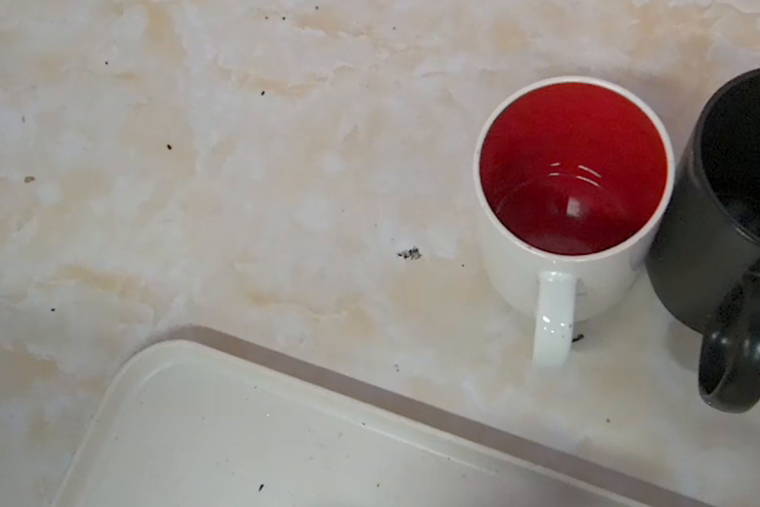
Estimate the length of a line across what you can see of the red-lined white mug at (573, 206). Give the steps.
Physical size ≈ 11.0 cm
Opposite edges: (573, 76), (573, 336)
Size in the image = 336 − 76 = 260 px
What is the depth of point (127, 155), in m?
0.402
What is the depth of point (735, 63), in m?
0.384
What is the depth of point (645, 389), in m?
0.318
